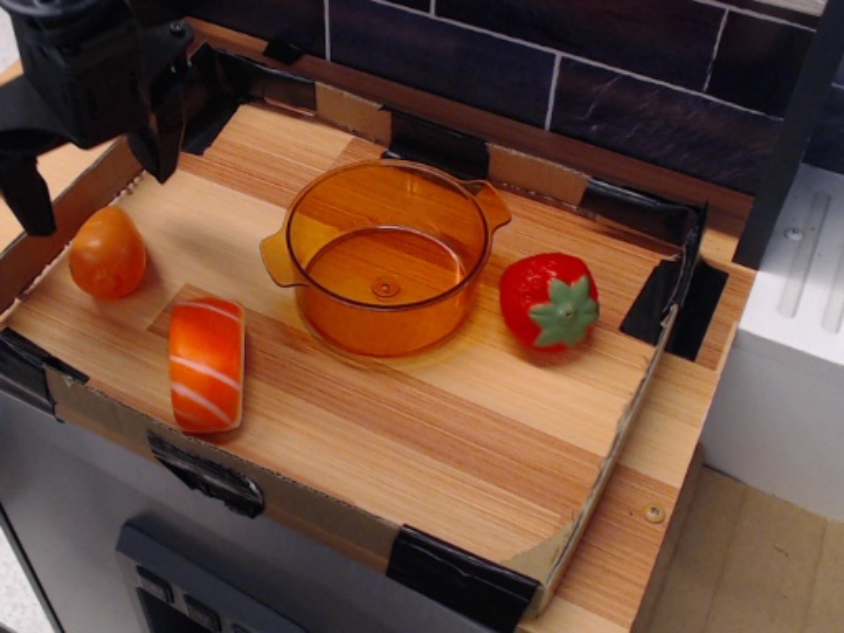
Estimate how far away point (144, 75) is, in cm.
34.7
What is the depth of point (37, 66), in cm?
35.2
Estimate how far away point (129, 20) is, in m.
0.33
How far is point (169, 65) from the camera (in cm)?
39.7
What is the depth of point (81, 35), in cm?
32.2
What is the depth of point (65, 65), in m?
0.32
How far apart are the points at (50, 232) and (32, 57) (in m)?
0.08
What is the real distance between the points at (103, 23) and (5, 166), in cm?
7.2
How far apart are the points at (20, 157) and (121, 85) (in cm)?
5.3
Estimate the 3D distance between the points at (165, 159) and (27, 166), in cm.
6.4
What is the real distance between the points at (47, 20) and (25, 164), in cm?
6.4
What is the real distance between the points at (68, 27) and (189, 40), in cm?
7.2
